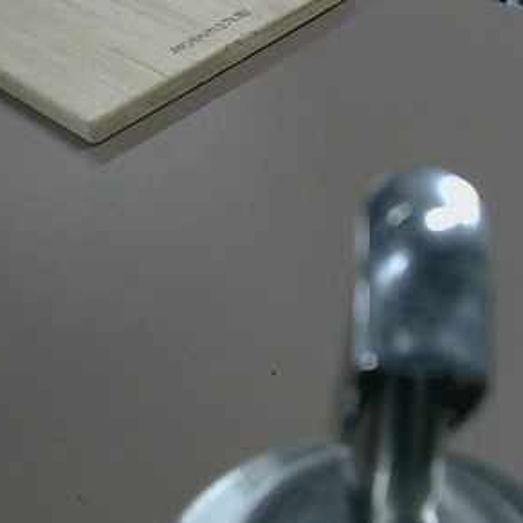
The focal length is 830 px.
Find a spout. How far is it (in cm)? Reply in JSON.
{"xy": [419, 368], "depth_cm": 11.6}
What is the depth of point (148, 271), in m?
0.418
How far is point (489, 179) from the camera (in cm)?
44.9
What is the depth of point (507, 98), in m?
0.503
